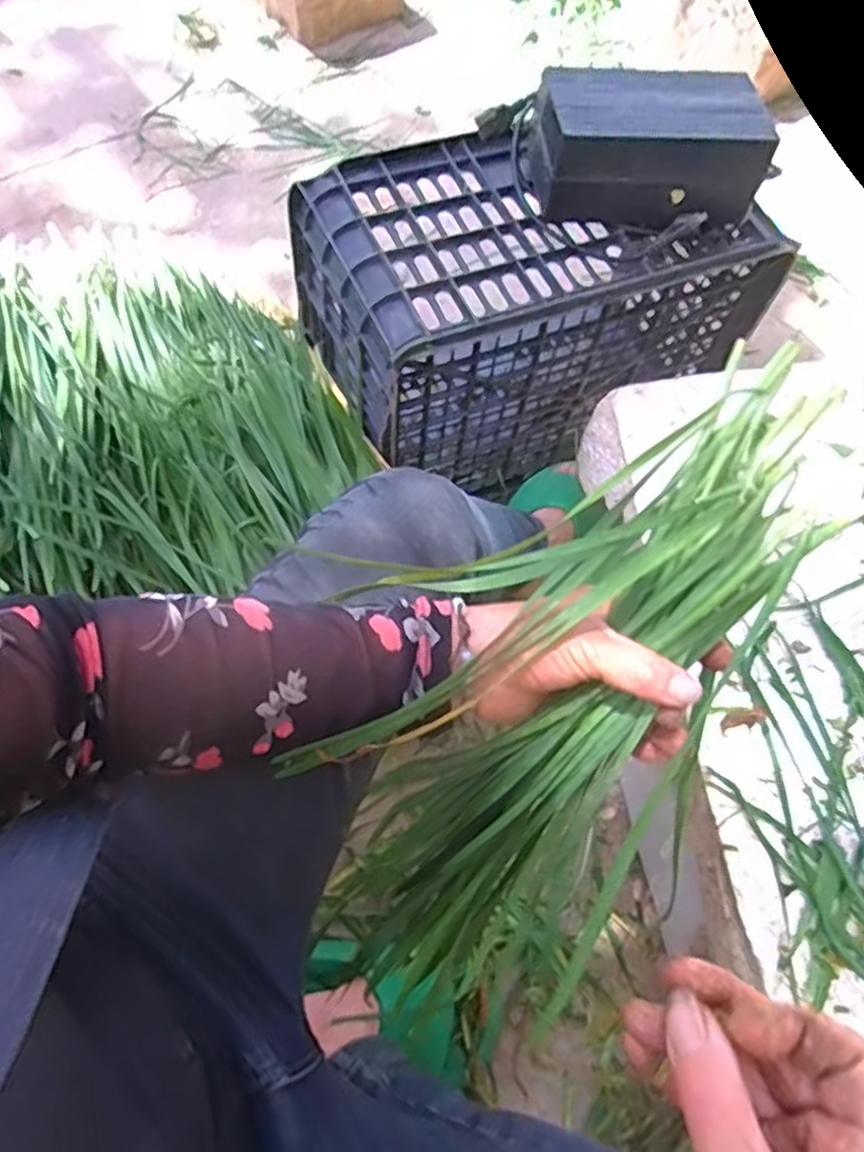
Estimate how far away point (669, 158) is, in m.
0.65
